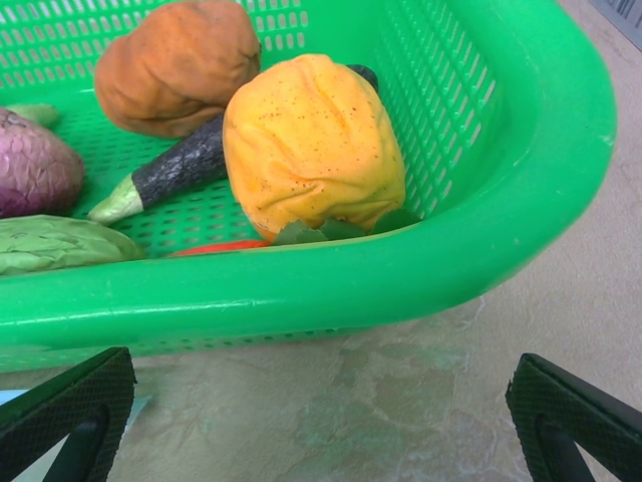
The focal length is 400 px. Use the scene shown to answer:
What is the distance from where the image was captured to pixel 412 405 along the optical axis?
14.2cm

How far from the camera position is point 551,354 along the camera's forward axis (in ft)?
0.48

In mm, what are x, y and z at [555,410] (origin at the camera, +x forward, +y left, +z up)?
(76, -46, -33)

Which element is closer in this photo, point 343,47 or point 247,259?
point 247,259

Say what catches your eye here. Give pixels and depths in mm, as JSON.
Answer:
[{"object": "food", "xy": [311, 140], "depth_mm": 135}, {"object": "green basket", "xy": [421, 266], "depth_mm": 75}]

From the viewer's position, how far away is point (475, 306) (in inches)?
6.37

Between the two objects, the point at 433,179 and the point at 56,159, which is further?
the point at 56,159

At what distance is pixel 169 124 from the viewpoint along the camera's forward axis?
214 millimetres

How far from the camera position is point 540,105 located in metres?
0.09

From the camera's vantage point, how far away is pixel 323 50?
269 mm

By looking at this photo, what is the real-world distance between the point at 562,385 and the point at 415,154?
0.392ft

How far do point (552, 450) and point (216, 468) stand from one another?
10.6 centimetres

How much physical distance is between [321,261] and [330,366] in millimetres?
88

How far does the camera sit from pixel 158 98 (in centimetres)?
19.7

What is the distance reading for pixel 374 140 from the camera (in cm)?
13.8

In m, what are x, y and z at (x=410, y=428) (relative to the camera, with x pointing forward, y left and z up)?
(0.137, -0.032, -0.066)

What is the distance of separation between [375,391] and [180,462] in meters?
0.07

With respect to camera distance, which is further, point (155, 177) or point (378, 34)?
point (378, 34)
